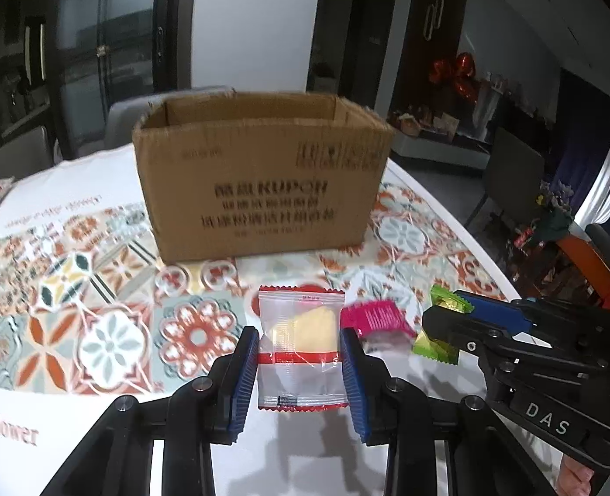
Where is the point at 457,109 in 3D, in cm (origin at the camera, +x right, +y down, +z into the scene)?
(161.0, -148.5, 223.3)

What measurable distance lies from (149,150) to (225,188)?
7.5 centimetres

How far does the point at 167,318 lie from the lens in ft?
0.73

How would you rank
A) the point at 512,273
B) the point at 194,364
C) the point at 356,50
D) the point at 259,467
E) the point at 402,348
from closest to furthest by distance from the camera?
the point at 259,467
the point at 194,364
the point at 402,348
the point at 512,273
the point at 356,50

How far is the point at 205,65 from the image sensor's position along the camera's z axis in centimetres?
102.4

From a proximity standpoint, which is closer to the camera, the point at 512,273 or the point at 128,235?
the point at 128,235

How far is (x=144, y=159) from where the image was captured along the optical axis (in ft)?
0.59

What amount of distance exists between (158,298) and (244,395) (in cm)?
20.1

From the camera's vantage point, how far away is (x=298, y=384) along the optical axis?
0.352 ft

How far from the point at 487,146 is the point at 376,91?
155.5 cm

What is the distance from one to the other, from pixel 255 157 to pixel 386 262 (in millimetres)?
197

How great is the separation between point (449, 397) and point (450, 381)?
1.7 centimetres

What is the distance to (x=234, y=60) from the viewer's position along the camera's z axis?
3.455 feet

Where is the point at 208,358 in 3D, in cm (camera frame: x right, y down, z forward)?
(-8.1, 9.2, 20.2)

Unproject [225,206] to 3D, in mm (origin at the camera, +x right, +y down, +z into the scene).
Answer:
(-72, -38, 238)

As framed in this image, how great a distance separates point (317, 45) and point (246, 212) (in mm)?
3813

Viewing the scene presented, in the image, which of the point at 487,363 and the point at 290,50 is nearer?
the point at 487,363

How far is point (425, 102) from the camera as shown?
2.22 meters

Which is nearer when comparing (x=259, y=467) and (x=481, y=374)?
(x=259, y=467)

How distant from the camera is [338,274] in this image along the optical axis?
0.29 meters

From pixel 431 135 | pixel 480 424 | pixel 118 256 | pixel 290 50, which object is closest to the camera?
pixel 480 424

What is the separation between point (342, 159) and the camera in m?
0.23

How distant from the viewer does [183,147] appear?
18.6cm
